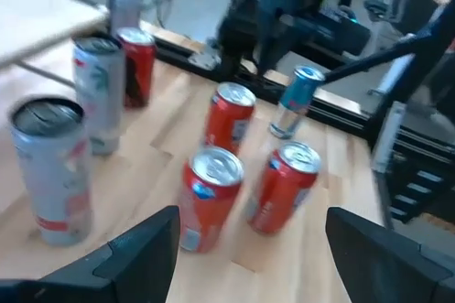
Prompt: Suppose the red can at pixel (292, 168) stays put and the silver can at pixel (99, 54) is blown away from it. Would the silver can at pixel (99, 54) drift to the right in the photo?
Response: no

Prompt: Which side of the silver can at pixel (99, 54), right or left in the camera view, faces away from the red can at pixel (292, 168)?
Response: left

